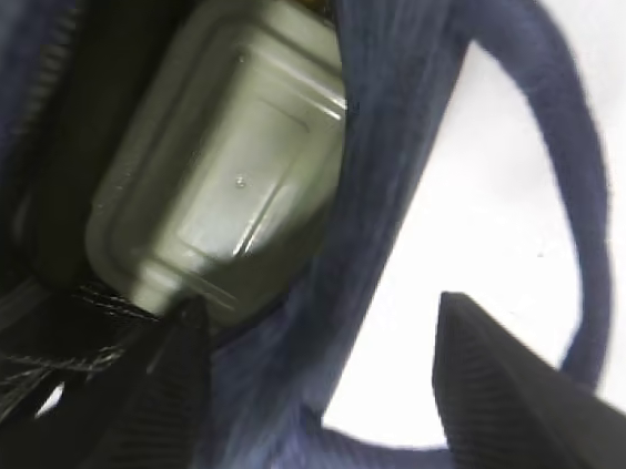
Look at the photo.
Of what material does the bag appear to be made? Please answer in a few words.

Woven fabric

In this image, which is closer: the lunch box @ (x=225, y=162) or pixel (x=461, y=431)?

Pixel (x=461, y=431) is closer to the camera.

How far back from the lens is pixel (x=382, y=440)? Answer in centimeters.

I'd say 31.6 cm.

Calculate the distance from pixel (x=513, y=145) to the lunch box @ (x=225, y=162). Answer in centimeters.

About 14.9 cm apart.

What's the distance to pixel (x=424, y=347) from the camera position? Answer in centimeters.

Roughly 30.4 cm.

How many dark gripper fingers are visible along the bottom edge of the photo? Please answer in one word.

Two

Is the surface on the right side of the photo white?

Yes, the surface on the right side is white.

